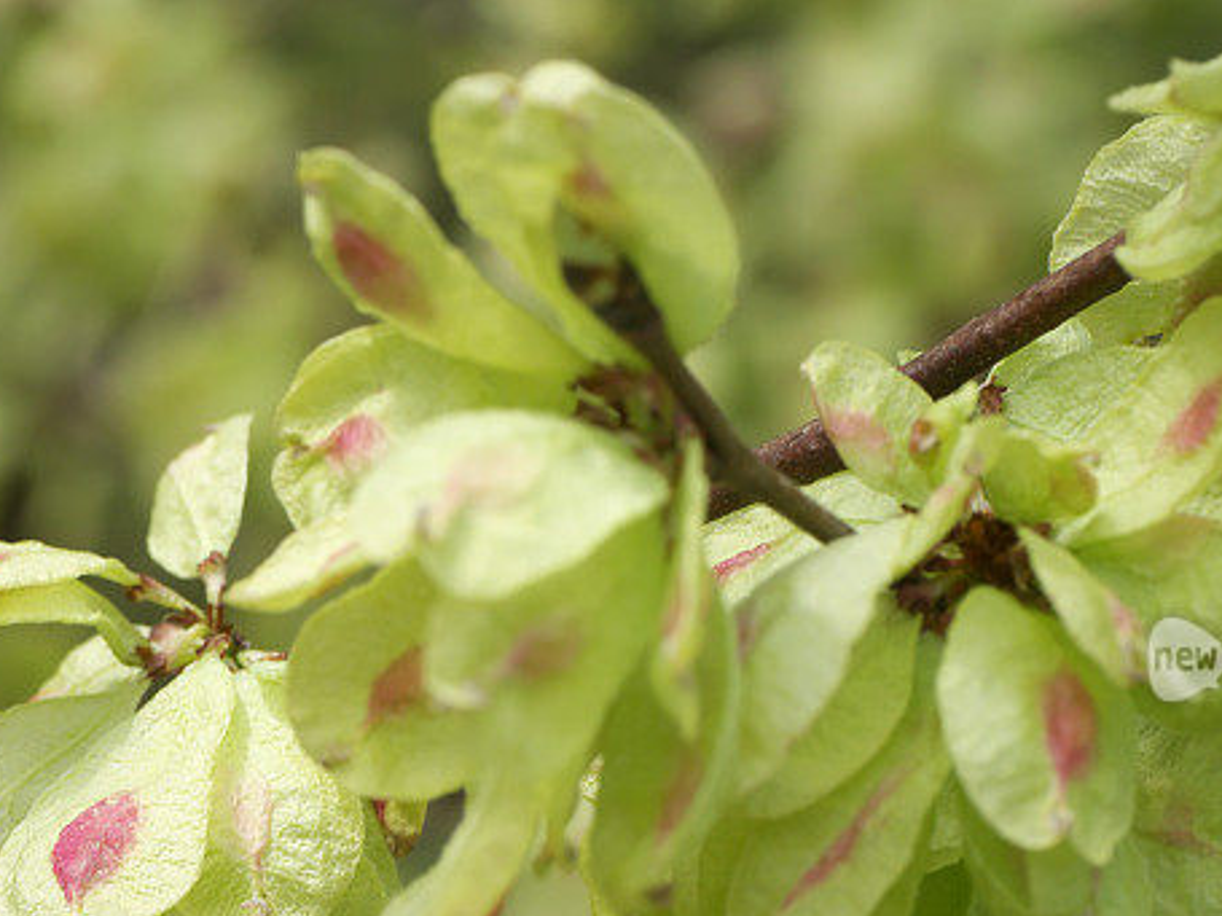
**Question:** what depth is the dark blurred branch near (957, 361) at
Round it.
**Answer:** 15 centimeters

